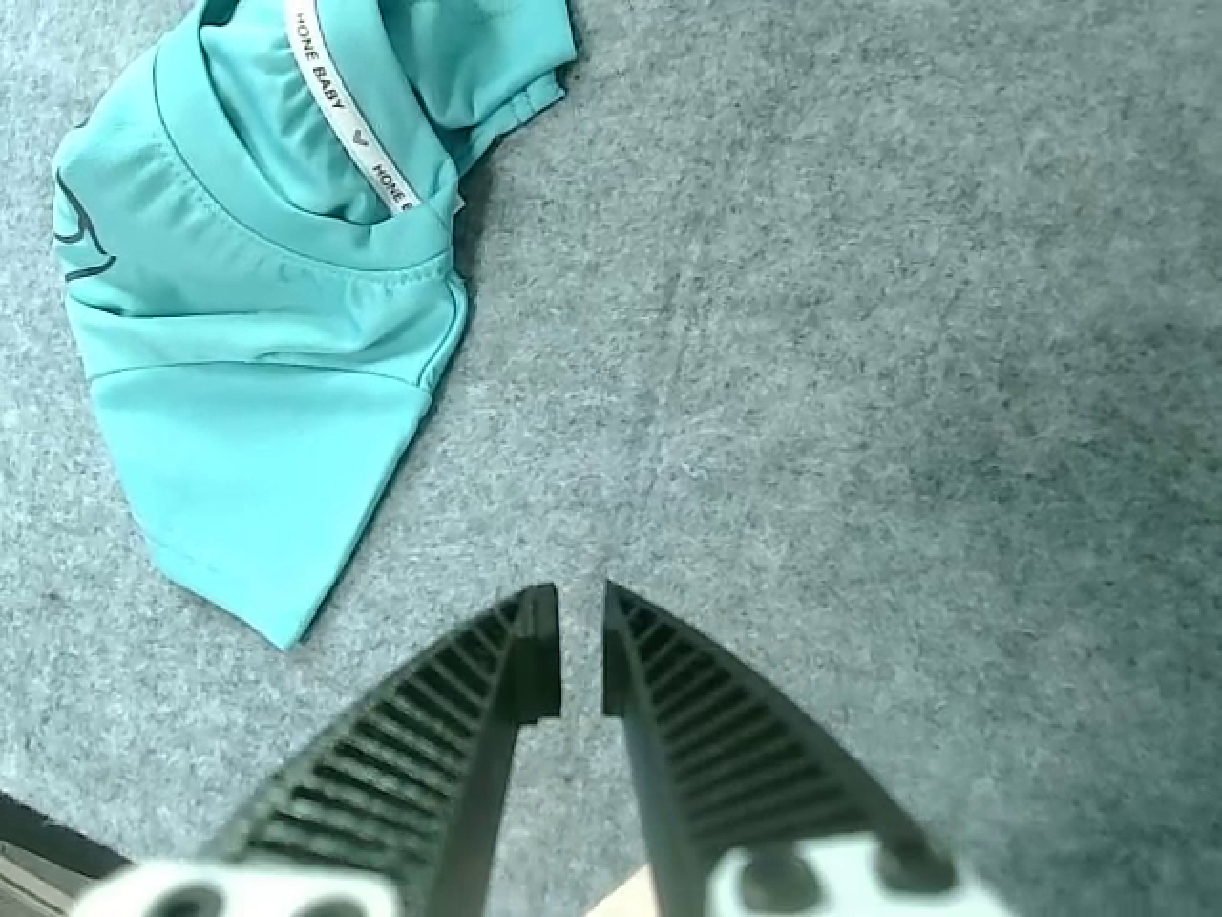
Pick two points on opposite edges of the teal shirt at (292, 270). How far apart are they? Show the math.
Physical span ~ 13.9 cm
Endpoints: (53, 170), (460, 340)
Span in pixels = sqrt((460 - 53)**2 + (340 - 170)**2) = 441 px
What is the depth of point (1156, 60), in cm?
23.9
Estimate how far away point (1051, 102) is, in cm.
24.6
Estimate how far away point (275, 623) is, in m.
0.300
